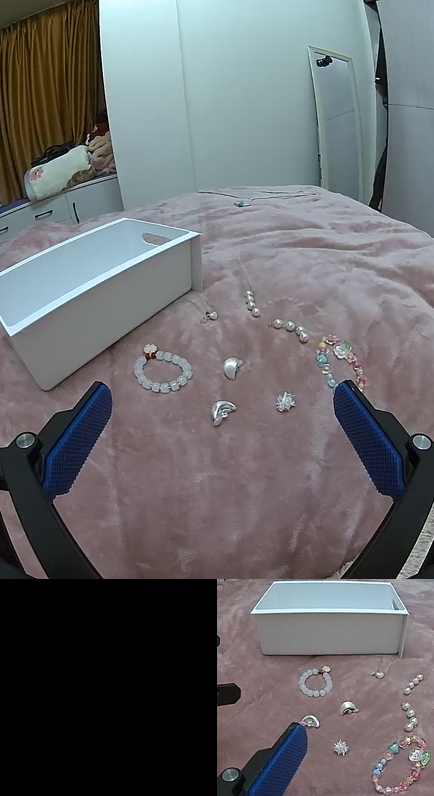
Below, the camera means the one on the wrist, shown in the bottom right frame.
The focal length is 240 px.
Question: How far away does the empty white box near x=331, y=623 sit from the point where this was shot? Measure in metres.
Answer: 0.426

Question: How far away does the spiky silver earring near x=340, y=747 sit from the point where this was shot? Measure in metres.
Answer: 0.316

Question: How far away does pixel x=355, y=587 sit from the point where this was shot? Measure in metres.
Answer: 0.537

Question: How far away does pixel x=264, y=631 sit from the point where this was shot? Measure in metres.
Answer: 0.447

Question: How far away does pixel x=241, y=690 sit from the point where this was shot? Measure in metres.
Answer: 0.422

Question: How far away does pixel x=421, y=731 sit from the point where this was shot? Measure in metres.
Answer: 0.305

